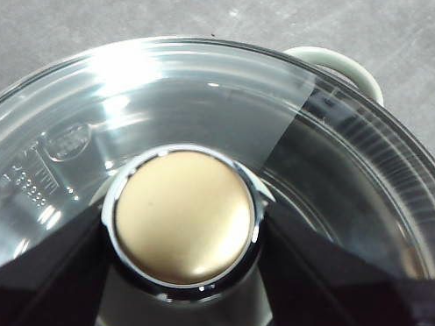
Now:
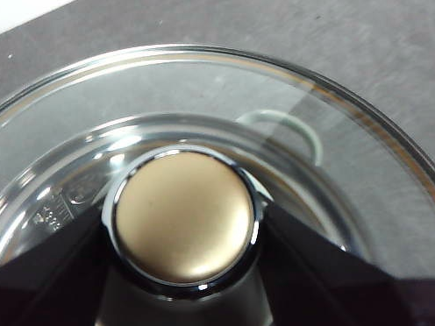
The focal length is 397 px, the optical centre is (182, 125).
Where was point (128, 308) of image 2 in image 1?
moved
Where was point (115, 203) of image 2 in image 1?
moved
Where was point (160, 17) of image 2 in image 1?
out of view
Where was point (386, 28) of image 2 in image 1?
out of view
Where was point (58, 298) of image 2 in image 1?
on the gripper
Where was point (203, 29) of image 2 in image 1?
out of view
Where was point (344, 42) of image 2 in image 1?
out of view
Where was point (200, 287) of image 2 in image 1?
moved
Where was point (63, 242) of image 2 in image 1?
on the gripper
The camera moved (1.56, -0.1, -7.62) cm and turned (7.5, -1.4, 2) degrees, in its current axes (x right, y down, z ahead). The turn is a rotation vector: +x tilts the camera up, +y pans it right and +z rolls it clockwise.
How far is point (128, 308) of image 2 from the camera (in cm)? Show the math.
Match in image 1: it moved, so can't triangulate
Depth ≈ 10.9 cm
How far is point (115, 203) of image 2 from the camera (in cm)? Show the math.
Match in image 1: it moved, so can't triangulate
Depth ≈ 10.4 cm
